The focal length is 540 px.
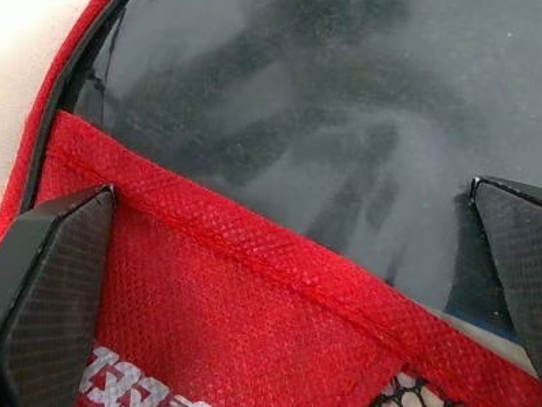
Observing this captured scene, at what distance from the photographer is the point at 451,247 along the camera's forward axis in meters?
0.098

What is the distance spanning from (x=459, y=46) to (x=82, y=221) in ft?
0.283

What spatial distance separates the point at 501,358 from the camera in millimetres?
96

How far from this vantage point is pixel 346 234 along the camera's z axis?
3.83 inches

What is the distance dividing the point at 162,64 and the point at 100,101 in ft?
0.048

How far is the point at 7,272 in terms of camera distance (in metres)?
0.066

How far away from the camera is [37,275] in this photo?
66 millimetres

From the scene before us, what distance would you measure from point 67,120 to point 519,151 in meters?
0.089

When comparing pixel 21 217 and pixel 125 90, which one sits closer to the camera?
pixel 21 217

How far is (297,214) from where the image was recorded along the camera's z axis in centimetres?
9.8

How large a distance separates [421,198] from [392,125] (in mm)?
16

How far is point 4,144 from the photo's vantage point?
114 millimetres

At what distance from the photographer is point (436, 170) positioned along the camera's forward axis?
0.343ft

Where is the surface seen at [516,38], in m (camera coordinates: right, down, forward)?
(0.054, -0.036, 0.118)

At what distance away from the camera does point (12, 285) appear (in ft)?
0.210

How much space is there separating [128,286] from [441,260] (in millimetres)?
55

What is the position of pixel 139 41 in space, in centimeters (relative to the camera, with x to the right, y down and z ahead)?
(-2.8, -3.4, 11.0)

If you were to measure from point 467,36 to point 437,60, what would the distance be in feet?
0.033

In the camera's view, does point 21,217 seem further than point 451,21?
No

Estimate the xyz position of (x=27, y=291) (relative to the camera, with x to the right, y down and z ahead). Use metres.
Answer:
(-0.029, 0.011, 0.064)
